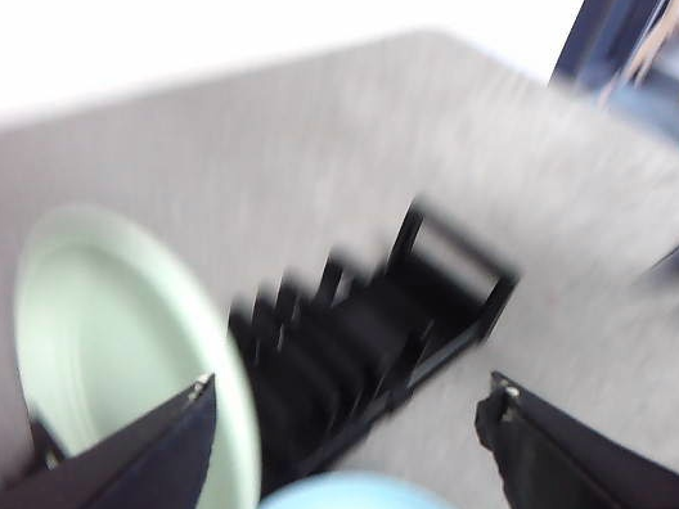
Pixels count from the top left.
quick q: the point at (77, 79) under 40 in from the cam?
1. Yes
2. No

1. Yes

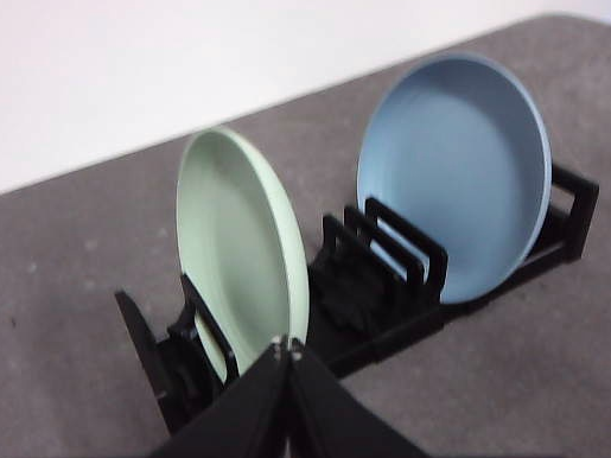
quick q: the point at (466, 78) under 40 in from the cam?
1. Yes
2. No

1. Yes

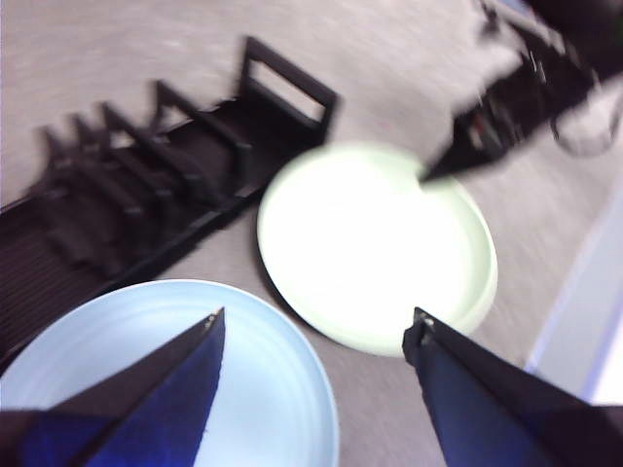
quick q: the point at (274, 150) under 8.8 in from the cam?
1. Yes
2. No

2. No

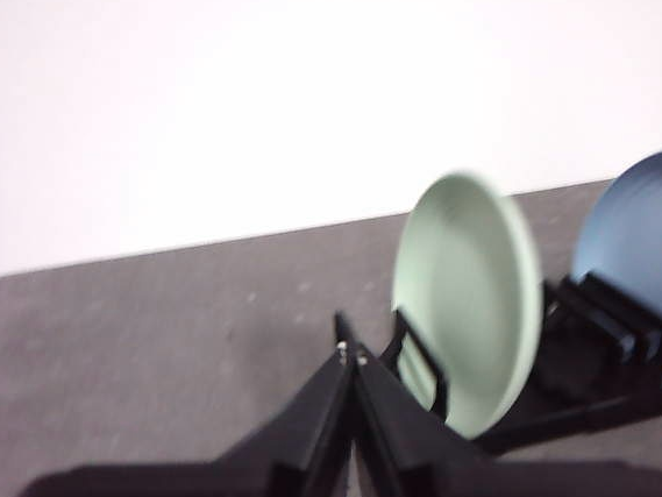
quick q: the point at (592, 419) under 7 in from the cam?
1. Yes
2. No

2. No

